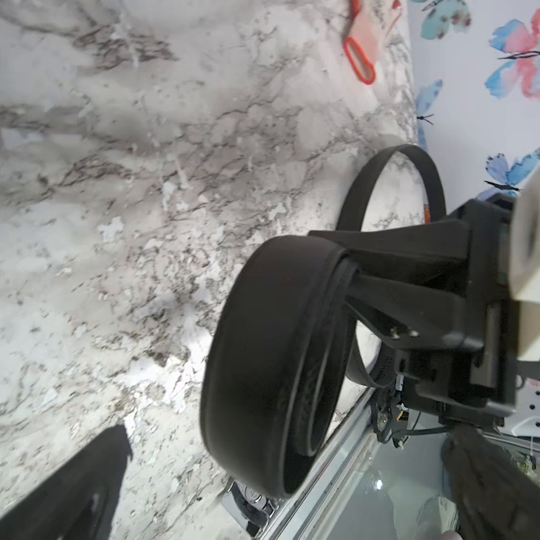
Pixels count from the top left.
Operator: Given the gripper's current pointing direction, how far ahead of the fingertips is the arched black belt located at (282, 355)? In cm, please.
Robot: 1.8
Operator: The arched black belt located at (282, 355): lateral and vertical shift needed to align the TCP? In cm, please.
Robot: 0.0 to the right; 1.5 up
